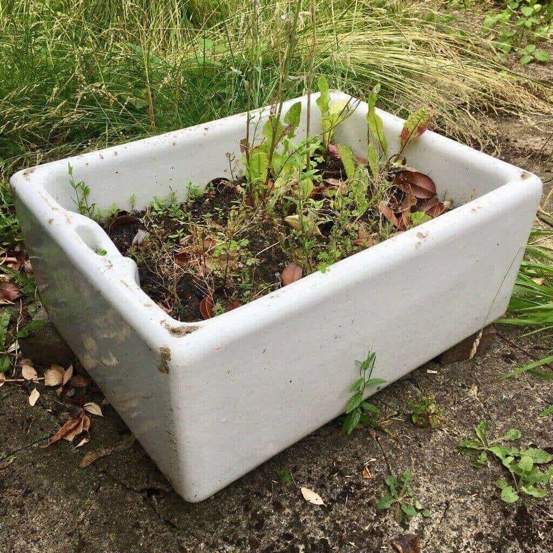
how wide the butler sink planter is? roughly 1.9 feet
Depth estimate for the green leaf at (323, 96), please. roughly 4.7 feet
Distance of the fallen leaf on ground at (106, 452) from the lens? roughly 4.2 feet
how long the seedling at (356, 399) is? roughly 0.4 feet
